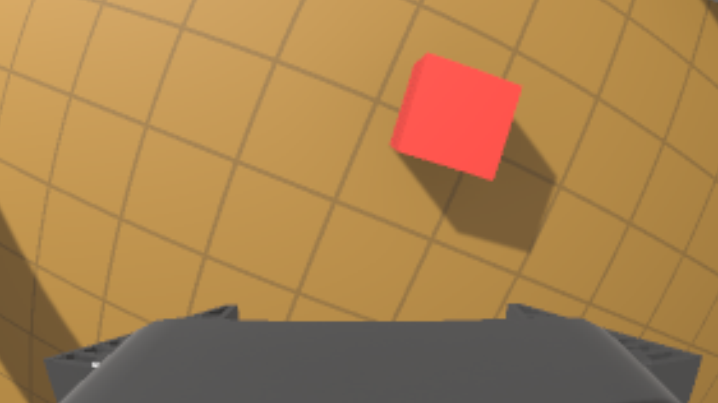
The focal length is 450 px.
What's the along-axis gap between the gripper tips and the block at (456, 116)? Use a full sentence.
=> The forward distance from the fingertips along the tool axis to the block at (456, 116) is 1.9 centimetres.
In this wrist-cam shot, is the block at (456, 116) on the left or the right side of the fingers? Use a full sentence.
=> To center on the block at (456, 116), the arm must translate right.
